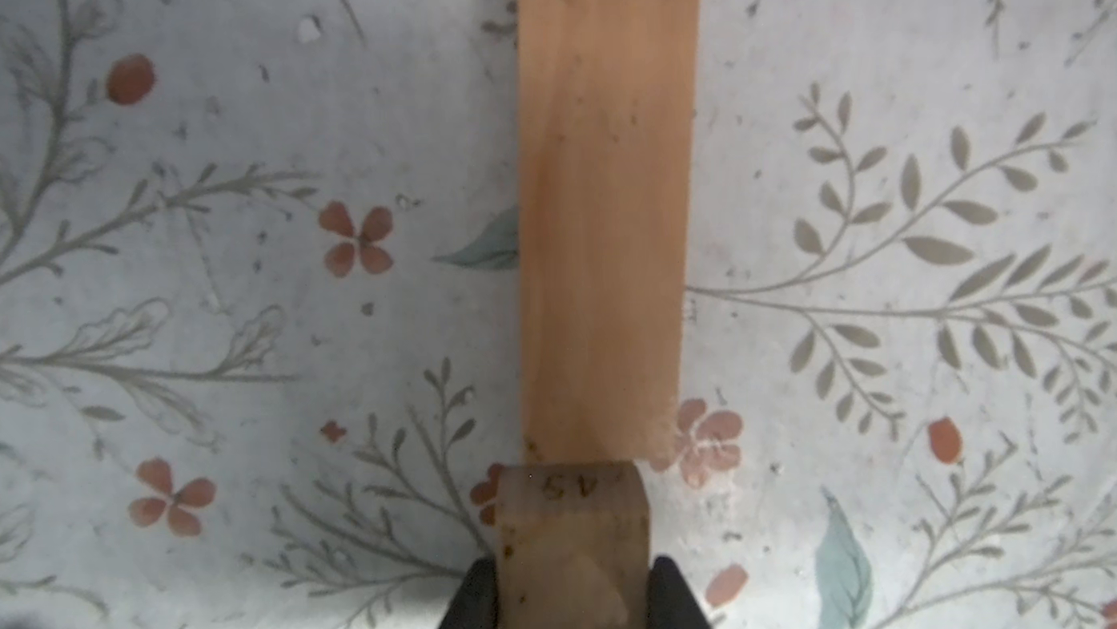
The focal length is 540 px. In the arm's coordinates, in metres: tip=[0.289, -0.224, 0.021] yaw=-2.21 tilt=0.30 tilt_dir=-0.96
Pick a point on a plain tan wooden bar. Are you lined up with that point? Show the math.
Plain tan wooden bar: pixel (597, 607)
Spot straight below the gripper: (568, 584)
Gap right in the image: about 0.003 m
Gap up in the image: about 0.007 m (as if seen from straight overhead; perspective puts the point's pixel below the landing spot)
Image right, in the arm's axes = (cos(yaw), sin(yaw)) = (cos(-2.21), sin(-2.21)) = (-0.597, -0.803)
Image up, in the arm's axes = (-sin(yaw), cos(yaw)) = (0.803, -0.597)
Move = gap right * image right + gap up * image up = 0.003 * (-0.597, -0.803) + 0.007 * (0.803, -0.597) = (0.004, -0.007) m
Goal = tip + move = (0.289, -0.224) + (0.004, -0.007) = (0.293, -0.231) m
Distance to move = sqrt(0.004^2 + (-0.007)^2) = 0.008 m
Lined up (within 0.02 m)? 0.008 < 0.02, so yes
